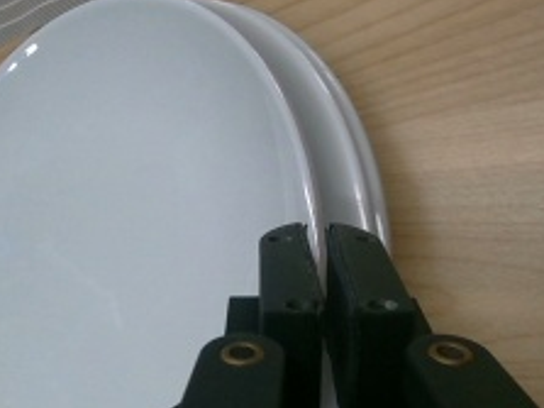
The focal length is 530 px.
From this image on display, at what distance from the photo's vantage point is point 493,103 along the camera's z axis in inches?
5.27

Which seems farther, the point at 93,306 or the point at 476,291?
the point at 93,306

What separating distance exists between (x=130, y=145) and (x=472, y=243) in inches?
4.63

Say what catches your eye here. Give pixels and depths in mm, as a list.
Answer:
- top plate (110, 225): 186 mm

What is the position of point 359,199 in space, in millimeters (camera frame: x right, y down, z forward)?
(18, -1, 106)

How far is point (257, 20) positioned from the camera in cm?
15.6

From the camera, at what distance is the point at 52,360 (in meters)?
0.19

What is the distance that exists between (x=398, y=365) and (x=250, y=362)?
0.02 m

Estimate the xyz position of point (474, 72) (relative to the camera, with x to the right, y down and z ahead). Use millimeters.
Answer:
(52, -34, 139)

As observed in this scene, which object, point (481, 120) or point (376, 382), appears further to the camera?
point (481, 120)

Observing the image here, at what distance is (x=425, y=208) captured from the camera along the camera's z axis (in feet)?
0.45

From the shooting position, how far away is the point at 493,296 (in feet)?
0.40

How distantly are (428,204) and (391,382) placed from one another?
0.07 metres

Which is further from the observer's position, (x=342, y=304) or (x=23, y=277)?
(x=23, y=277)

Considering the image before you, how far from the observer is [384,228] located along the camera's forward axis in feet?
0.35

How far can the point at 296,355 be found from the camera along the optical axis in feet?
0.25

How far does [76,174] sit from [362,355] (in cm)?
15.7

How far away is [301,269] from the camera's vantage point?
8.5 centimetres
